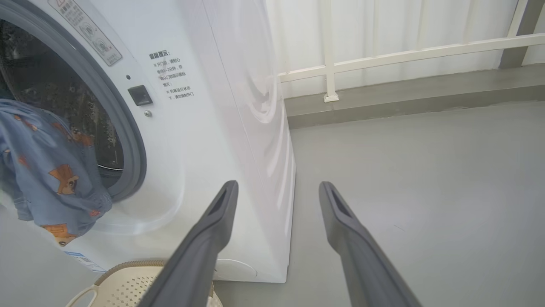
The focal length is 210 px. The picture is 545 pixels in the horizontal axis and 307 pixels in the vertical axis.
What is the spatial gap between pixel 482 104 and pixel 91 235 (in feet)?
4.894

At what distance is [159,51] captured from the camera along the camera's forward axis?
197 mm

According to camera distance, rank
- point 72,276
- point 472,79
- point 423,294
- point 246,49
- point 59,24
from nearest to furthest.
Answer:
point 59,24
point 246,49
point 423,294
point 72,276
point 472,79

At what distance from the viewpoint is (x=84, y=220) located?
315mm

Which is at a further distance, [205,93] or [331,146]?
[331,146]

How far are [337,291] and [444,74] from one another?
1275 millimetres

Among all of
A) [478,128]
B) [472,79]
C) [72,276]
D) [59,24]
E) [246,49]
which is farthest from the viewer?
[472,79]

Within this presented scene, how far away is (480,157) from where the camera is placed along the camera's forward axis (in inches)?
26.81

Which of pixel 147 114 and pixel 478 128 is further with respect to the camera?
pixel 478 128

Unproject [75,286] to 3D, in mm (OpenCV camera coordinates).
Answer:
(-607, 360, 611)

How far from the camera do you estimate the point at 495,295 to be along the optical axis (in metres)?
0.382

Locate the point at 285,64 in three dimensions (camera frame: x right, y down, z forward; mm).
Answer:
(67, -557, 1107)

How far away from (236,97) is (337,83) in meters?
1.083

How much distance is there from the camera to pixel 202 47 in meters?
0.206

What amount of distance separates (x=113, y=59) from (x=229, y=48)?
0.132m

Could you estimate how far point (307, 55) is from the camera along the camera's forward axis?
1.067 meters

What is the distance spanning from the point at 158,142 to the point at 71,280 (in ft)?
2.319

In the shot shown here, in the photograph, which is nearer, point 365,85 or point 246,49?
point 246,49

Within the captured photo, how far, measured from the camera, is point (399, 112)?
995 millimetres

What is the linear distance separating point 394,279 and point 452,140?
0.981 m

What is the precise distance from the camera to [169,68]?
206 millimetres

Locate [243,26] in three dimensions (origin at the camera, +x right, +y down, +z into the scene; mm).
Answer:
(-45, -221, 320)

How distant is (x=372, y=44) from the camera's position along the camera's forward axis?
1.003 metres
